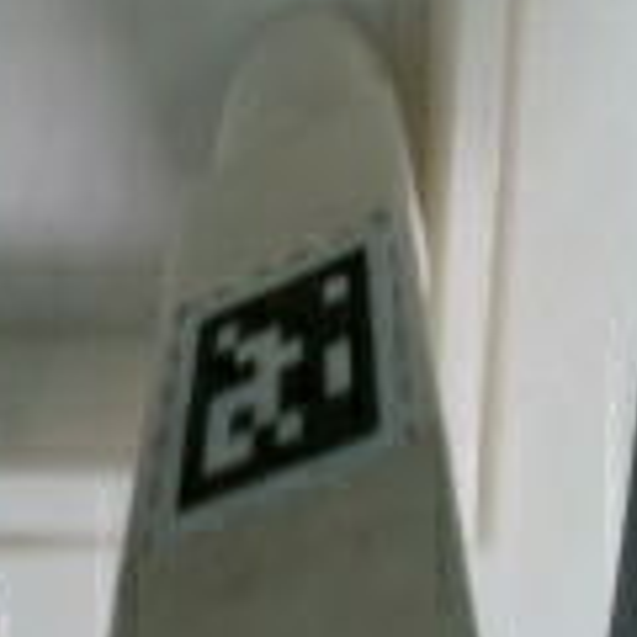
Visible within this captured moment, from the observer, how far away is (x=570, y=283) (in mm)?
121

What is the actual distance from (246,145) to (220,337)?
1.20 inches

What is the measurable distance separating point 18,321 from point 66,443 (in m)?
0.022

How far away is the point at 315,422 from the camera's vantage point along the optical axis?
0.258 feet

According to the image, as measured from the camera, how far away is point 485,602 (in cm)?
13.8

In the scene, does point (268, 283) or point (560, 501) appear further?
point (560, 501)

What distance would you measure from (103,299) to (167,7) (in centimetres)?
3.3

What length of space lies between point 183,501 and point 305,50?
2.38 inches

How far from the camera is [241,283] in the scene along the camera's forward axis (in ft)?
0.316

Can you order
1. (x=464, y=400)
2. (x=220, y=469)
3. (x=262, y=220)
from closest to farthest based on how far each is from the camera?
(x=220, y=469), (x=262, y=220), (x=464, y=400)

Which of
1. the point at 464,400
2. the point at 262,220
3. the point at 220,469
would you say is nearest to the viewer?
the point at 220,469

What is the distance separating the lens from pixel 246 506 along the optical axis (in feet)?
0.247

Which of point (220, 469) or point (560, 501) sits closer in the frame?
point (220, 469)

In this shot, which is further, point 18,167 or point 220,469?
point 18,167

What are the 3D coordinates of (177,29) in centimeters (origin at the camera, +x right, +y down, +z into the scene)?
(-2.3, -2.7, 13.7)

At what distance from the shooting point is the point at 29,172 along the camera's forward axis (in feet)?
0.469

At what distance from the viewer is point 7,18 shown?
13.6 centimetres

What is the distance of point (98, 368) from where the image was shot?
146 mm

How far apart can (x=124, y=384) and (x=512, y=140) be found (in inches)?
2.72

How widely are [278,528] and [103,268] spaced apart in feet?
0.278

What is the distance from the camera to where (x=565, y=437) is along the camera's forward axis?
0.423ft

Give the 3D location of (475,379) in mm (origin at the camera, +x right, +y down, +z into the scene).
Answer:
(23, 5, 126)

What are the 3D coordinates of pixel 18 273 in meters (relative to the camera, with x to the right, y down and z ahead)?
(-0.054, -0.005, 0.148)
